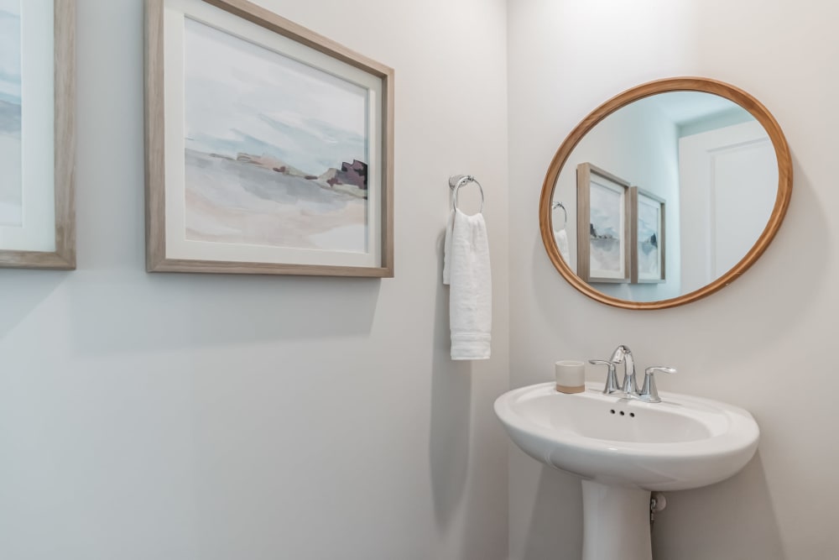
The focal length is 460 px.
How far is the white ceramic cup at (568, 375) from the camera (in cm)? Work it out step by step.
Edge pixels: (570, 360), (570, 393)
Real size ≈ 9.9 cm
Size in the image = 393 - 360 = 33 px
Distance from the camera = focal length · real size / size in the image = 460 · 9.9 / 33 = 138.0 cm
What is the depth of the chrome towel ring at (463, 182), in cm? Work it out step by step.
Edge pixels: (456, 175), (456, 210)
Real size ≈ 11.3 cm
Size in the image = 210 - 175 = 35 px
Distance from the camera = focal length · real size / size in the image = 460 · 11.3 / 35 = 148.5 cm
